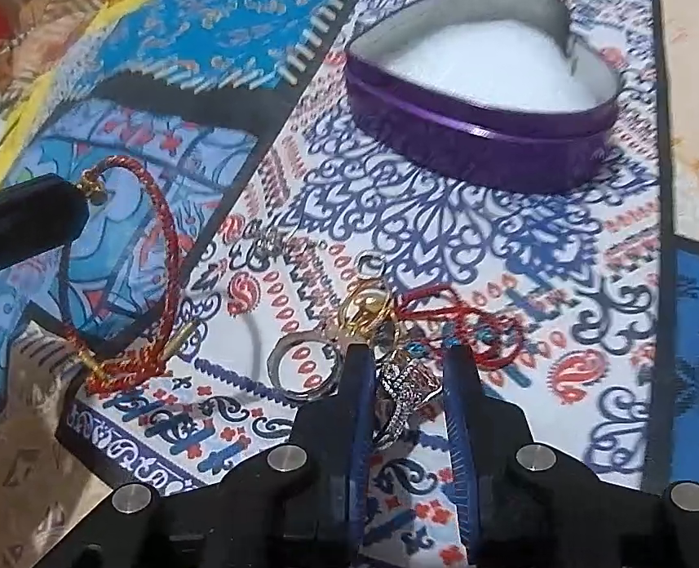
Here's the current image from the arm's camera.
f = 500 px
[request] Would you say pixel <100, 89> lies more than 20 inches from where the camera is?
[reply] no
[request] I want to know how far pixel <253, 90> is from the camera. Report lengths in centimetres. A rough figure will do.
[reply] Its depth is about 24 centimetres.
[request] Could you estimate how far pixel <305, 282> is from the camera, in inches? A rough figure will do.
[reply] Around 7 inches.
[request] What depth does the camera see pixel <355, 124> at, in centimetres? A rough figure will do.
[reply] Maybe 20 centimetres.
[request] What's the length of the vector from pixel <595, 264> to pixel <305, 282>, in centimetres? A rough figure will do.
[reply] Roughly 9 centimetres in a straight line.
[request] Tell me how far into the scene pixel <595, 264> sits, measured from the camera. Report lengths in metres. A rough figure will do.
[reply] Looks like 0.14 metres.
